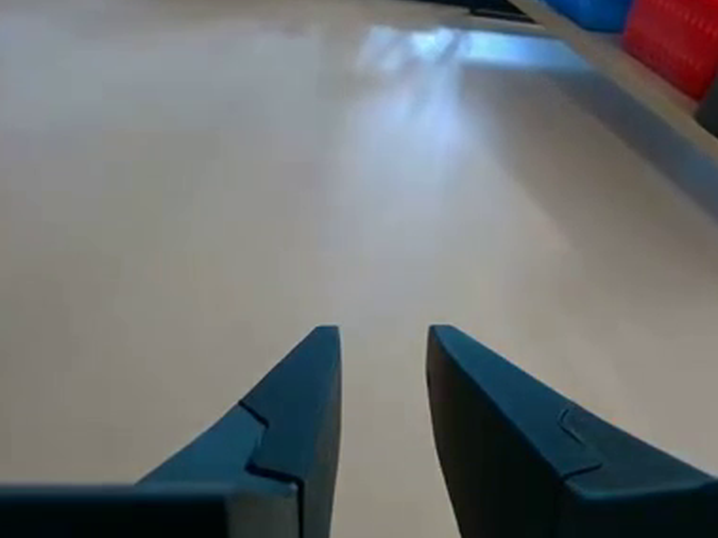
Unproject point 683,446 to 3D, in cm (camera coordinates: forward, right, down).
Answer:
(26.0, 13.4, 7.4)

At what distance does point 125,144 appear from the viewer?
0.316 meters

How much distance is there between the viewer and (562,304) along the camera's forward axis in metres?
0.310

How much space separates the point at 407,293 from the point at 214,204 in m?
0.102

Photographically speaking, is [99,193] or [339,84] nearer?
[99,193]

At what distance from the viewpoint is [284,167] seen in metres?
0.336

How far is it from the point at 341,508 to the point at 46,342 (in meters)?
0.118

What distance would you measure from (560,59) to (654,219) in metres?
0.257

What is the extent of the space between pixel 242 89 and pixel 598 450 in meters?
0.363

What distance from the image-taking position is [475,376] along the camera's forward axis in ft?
0.281

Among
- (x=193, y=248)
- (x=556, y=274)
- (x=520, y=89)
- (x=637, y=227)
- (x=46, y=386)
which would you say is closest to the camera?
(x=46, y=386)

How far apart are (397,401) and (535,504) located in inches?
6.78

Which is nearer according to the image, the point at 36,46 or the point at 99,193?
the point at 99,193

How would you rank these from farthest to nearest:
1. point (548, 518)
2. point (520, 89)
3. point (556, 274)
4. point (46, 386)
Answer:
1. point (520, 89)
2. point (556, 274)
3. point (46, 386)
4. point (548, 518)

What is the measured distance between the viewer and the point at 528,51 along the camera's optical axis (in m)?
0.585

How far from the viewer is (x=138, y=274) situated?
252 mm

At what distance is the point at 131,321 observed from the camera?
0.233m

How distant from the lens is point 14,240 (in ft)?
0.813

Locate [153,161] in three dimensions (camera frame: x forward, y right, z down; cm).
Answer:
(31.1, -10.4, -5.5)

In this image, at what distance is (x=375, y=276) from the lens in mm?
289

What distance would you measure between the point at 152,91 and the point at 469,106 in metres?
0.226

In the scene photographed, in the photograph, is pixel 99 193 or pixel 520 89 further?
pixel 520 89

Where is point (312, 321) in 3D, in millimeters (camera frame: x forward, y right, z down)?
(257, -19, 22)
